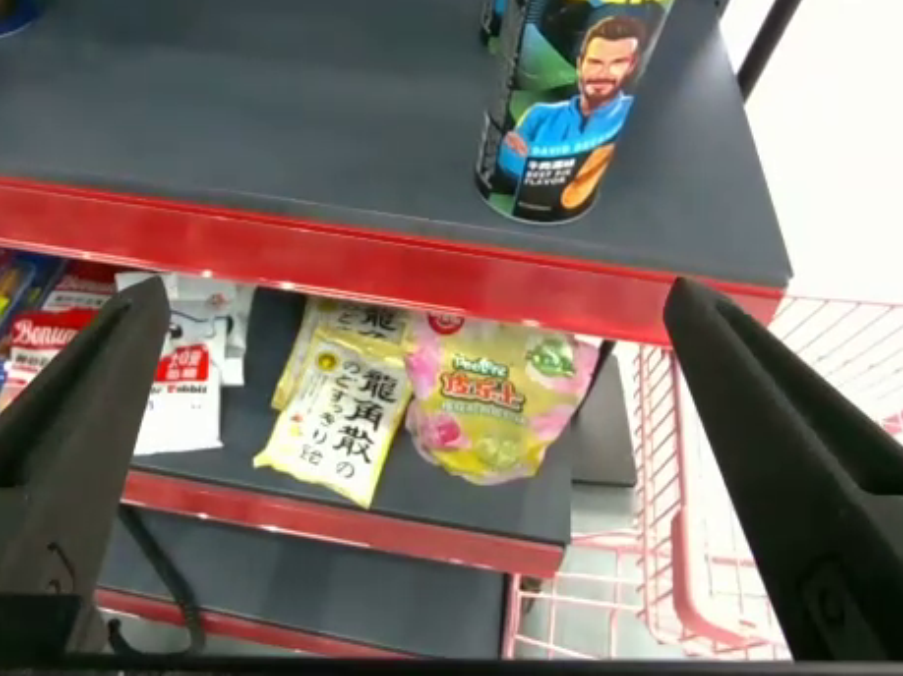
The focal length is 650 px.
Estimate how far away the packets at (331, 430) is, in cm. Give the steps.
True size ≈ 16.0 cm
Edges: (312, 481), (361, 351)
Size in the image = √((361 − 312)² + (481 − 351)²) = 139 px
Depth = focal length × true size / size in the image = 650 × 16.0 / 139 = 74.8 cm
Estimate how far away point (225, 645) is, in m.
1.03
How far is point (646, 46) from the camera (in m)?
0.26
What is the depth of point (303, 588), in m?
1.01
